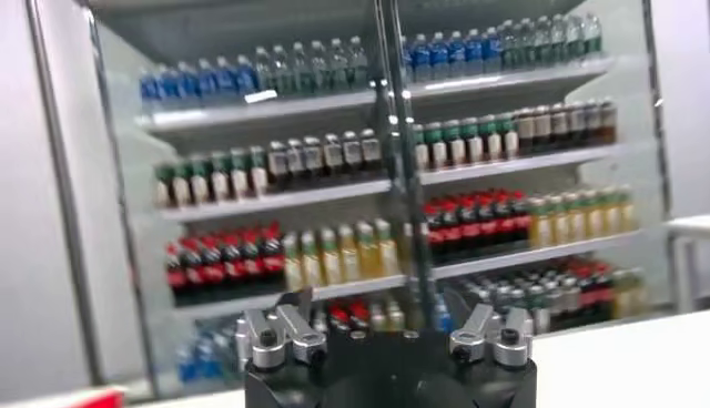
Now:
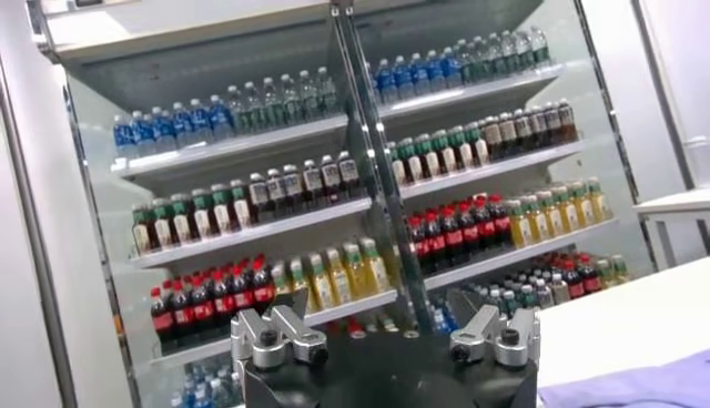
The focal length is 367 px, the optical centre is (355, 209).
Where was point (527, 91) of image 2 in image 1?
[570, 83]
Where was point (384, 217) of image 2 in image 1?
[401, 202]
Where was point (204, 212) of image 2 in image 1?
[223, 176]
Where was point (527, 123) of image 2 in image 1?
[564, 120]
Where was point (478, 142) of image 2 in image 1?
[509, 134]
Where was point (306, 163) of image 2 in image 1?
[329, 137]
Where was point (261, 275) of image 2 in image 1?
[273, 244]
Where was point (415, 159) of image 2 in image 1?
[440, 145]
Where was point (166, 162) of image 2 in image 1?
[190, 121]
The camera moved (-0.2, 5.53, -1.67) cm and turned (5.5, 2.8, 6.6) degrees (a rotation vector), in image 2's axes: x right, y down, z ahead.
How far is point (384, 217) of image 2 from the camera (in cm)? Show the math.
In image 1: (401, 202)
Lens distortion: small
Corrected for the turn = (401, 202) rotated by (-5.5, -2.8, -6.6) degrees = (384, 233)
Disparity in y = 233 - 217 = 16 px
Pixels from centre = 233 - 209 = 24 px
Depth = (focal length · move down - pixels from centre · move ahead) / disparity = (367 · 5.53 - 24 · (-1.67)) / 16 = (2029.51 - (-40.08)) / 16 = 2069.59 / 16 = 129.3 cm
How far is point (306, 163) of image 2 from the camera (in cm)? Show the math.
In image 1: (329, 137)
Lens distortion: small
Corrected for the turn = (329, 137) rotated by (-5.5, -2.8, -6.6) degrees = (305, 177)
Disparity in y = 177 - 163 = 14 px
Pixels from centre = 177 - 209 = -32 px
Depth = (focal length · move down - pixels from centre · move ahead) / disparity = (367 · 5.53 - (-32) · (-1.67)) / 14 = (2029.51 - 53.44) / 14 = 1976.07 / 14 = 141.1 cm
